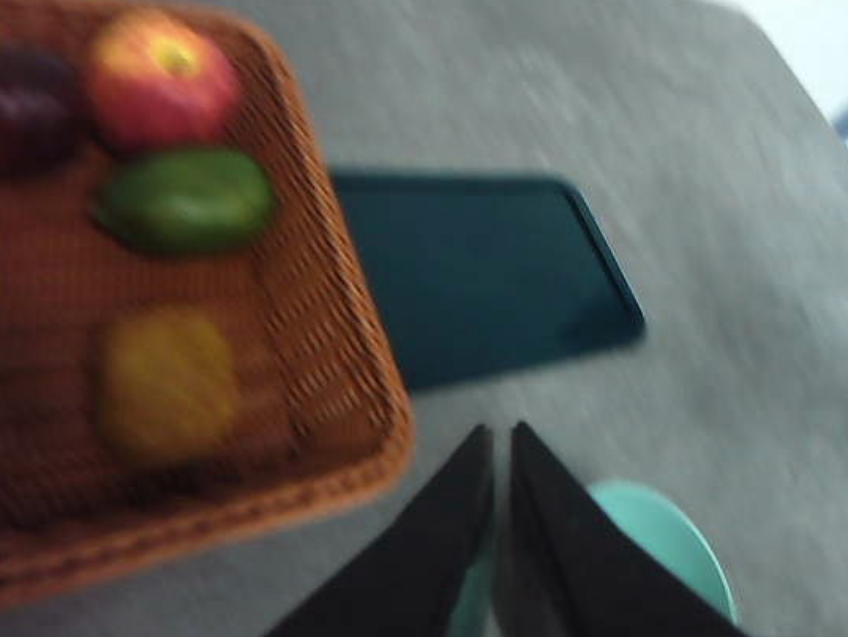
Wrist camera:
<question>The green fruit at (x=195, y=199) stays put; if you carried the dark purple fruit at (x=37, y=105) there, would you move it right or left across the image?</question>
<answer>Right</answer>
<question>In this gripper-camera view, which is closer to the fingertips: the red apple at (x=163, y=86) or the brown wicker basket at (x=324, y=430)?</question>
<answer>The brown wicker basket</answer>
<question>With the dark purple fruit at (x=37, y=105) as the reference, is the brown wicker basket at (x=324, y=430) down or up on screen?</question>
<answer>Down</answer>
<question>Would advancing the gripper 7 inches along its pointing direction leave the fingertips short of the point level with the dark purple fruit at (x=37, y=105)? Reply YES or NO.</question>
<answer>YES</answer>
<question>To reach the brown wicker basket at (x=324, y=430) in this image, which way should the green fruit at (x=195, y=199) go vertically?</question>
<answer>Down</answer>
